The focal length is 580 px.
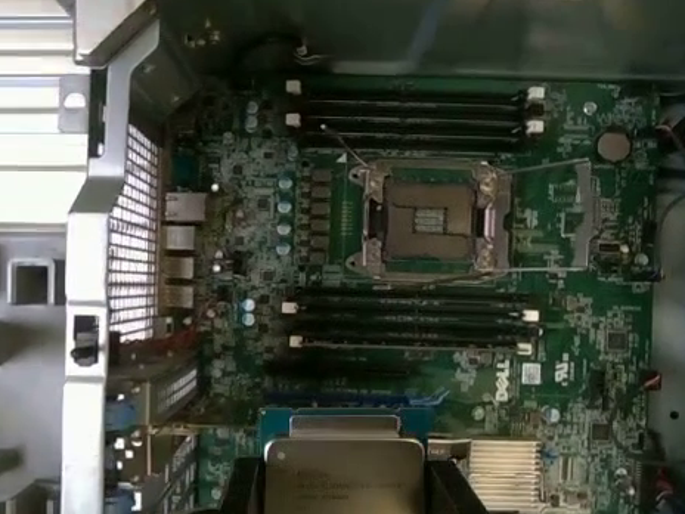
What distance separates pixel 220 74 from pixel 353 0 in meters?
0.127

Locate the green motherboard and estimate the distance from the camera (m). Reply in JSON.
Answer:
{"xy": [567, 424], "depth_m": 0.374}

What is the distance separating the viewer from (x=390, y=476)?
0.137 meters

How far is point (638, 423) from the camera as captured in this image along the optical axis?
0.376 m

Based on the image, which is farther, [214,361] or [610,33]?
[214,361]

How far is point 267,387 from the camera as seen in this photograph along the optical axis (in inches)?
14.50

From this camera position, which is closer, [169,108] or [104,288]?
[104,288]

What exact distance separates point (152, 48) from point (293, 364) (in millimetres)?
205

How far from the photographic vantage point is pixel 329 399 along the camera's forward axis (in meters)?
0.362

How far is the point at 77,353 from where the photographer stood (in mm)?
214

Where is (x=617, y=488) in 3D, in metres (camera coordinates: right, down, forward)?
(0.176, 0.148, 0.373)

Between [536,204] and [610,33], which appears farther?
[536,204]

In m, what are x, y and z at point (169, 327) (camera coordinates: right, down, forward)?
(-0.105, 0.042, 0.342)

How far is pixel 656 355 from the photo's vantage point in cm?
39.2

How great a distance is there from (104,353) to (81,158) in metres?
0.216

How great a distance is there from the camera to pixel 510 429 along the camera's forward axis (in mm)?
372

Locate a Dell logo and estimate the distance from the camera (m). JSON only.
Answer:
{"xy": [502, 378], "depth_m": 0.374}

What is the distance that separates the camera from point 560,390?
1.230 ft

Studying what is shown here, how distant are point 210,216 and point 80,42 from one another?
6.09 inches
